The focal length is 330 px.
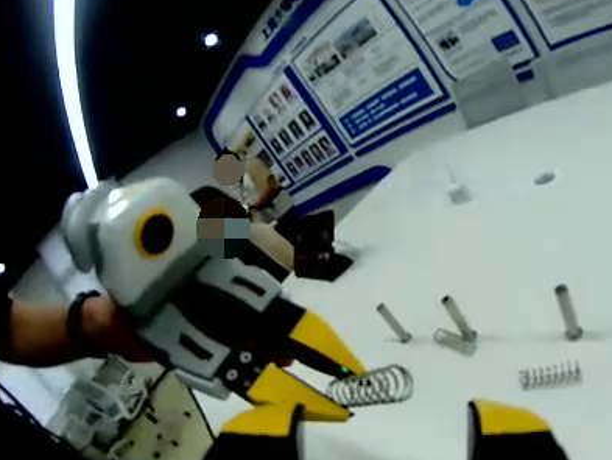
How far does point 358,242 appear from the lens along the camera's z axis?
778 mm

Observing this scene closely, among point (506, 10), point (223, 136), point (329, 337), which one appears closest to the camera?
point (329, 337)

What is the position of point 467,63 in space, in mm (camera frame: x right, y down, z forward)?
(1022, -1167, 1819)

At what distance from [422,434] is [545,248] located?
25.8 cm

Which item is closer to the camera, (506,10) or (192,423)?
(506,10)

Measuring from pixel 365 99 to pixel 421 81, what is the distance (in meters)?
0.559

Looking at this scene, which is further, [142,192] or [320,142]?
[320,142]

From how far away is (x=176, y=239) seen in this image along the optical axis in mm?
180

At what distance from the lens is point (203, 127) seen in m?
4.780

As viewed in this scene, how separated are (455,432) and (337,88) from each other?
2892mm

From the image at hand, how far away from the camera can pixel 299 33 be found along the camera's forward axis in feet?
8.507

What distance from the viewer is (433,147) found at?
3.816 ft

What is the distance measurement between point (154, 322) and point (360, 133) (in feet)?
9.528

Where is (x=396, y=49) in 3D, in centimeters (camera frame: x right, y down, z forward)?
(59.4, -136.6, 211.9)

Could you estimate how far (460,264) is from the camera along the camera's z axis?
41.4cm

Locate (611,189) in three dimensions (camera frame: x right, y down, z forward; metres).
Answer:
(0.394, -0.064, 0.290)

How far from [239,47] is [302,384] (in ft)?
12.469

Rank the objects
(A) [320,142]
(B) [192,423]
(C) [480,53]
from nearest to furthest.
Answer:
(C) [480,53] → (B) [192,423] → (A) [320,142]

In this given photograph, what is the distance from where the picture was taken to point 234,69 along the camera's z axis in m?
3.491

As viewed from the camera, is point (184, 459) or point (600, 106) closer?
point (600, 106)

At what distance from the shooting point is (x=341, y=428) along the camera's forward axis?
1.014ft

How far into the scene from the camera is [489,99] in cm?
165.2

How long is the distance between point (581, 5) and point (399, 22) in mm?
1270
